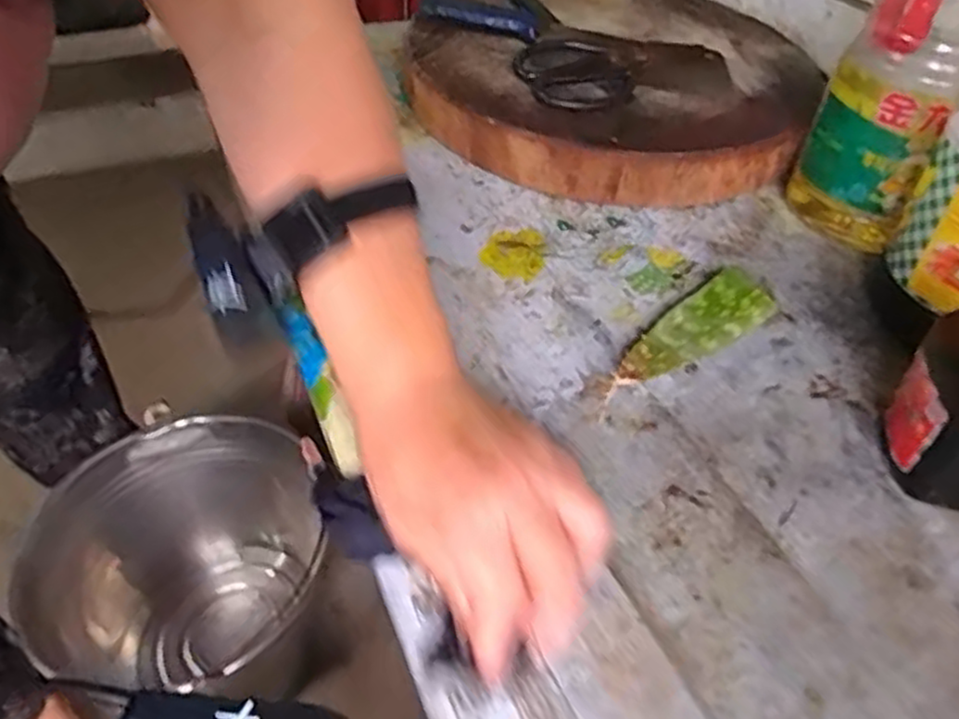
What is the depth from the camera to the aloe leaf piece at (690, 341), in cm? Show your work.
Opposite edges: (604, 405), (772, 294)
Actual span across the line of sight: about 12.6 cm
Apparent span = sqrt((772 - 604)^2 + (405 - 294)^2) = 201 px
Focal length: about 730 px
Distance from the camera = focal length * actual span / apparent span = 730 * 12.6 / 201 = 45.8 cm
